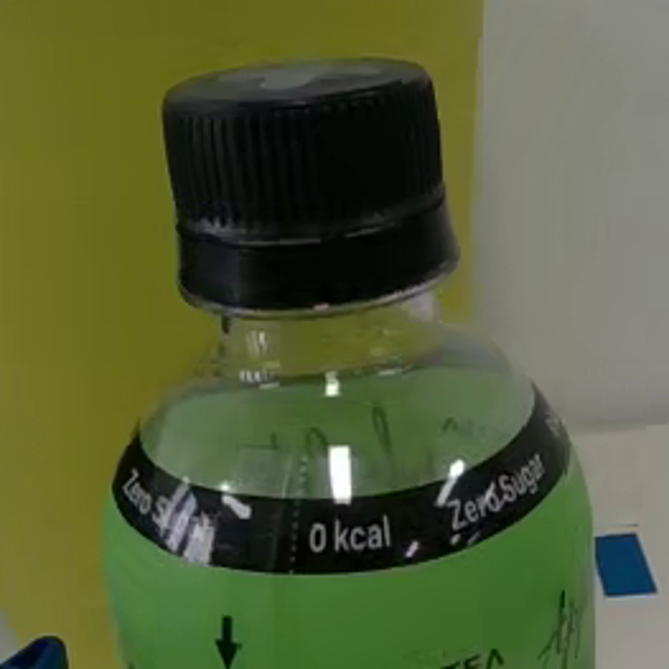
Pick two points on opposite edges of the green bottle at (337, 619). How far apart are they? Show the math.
True size ~ 5.7 cm
Edges: (115, 620), (591, 618)
Size in pixels = sqrt((591 - 115)**2 + (620 - 618)**2) = 476 px
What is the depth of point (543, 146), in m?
0.416
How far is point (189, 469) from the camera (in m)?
0.109
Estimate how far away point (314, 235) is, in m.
0.100
